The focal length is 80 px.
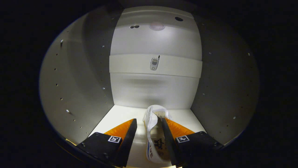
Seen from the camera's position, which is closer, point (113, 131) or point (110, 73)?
point (113, 131)

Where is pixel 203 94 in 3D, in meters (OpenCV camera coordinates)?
(0.181, 0.030, 0.218)

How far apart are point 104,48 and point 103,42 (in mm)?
28

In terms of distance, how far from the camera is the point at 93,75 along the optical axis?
16.4cm

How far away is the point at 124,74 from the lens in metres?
0.247

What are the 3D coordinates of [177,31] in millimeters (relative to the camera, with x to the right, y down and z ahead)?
(94, -223, 188)

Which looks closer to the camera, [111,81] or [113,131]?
[113,131]

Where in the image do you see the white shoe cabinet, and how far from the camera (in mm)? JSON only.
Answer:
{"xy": [153, 42], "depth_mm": 208}

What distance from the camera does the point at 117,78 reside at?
0.828 feet

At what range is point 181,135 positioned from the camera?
0.246 feet

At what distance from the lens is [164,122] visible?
0.127m

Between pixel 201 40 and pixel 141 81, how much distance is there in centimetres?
29.5

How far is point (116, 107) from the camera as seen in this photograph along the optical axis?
27.7cm

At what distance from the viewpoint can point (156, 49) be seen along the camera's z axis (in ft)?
0.712

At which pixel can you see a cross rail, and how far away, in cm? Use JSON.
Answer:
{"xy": [181, 66], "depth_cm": 23.0}

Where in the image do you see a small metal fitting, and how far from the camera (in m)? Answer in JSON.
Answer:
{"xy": [103, 88], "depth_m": 0.219}

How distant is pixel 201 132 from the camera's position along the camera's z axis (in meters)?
0.064

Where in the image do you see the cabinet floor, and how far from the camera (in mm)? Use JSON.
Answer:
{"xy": [116, 116], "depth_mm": 223}

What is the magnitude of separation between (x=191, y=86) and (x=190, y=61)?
105mm

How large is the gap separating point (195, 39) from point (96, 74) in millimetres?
359

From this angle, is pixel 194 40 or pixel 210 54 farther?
pixel 194 40
